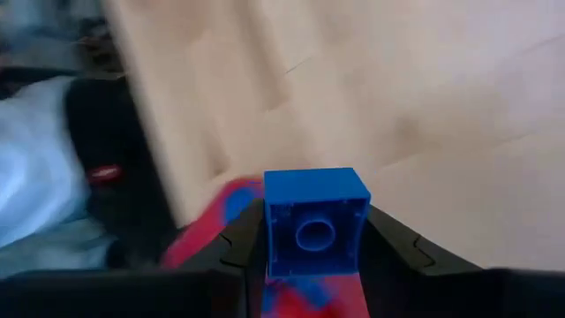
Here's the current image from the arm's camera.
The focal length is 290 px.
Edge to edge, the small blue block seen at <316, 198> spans 2.9 cm.
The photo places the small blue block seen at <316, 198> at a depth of 8.2 cm.
